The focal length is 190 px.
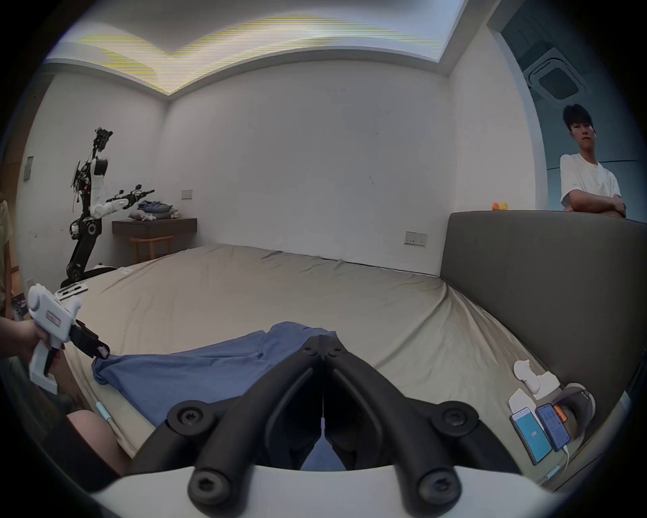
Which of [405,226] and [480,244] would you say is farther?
[405,226]

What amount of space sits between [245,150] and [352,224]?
3.649 ft

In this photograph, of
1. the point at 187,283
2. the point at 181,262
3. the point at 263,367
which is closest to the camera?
the point at 263,367

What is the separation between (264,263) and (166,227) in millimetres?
1014

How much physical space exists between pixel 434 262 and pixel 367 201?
2.296 feet

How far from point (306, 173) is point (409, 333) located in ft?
4.189

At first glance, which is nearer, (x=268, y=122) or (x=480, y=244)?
(x=480, y=244)

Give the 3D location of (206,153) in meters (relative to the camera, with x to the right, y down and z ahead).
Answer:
(-1.132, -1.022, 1.455)

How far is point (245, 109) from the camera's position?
51.59 inches

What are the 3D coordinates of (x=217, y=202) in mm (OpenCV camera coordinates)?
(-965, -520, 1534)

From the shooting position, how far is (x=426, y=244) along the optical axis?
131.7cm

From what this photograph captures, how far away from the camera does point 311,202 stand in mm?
1401

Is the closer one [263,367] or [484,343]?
[263,367]

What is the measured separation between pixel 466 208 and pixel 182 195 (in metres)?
2.536

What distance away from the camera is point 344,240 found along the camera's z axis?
1.422m

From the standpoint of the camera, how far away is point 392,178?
49.92 inches

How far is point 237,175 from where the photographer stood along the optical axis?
145.1 centimetres

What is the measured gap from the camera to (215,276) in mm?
849

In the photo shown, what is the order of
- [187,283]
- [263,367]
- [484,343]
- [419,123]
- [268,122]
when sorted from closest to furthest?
1. [263,367]
2. [484,343]
3. [187,283]
4. [419,123]
5. [268,122]

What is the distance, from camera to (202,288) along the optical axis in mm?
689

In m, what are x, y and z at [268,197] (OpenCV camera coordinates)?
(-0.436, -0.496, 1.446)

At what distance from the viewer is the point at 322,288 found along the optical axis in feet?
2.821

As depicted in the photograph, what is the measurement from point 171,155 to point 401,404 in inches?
103.06
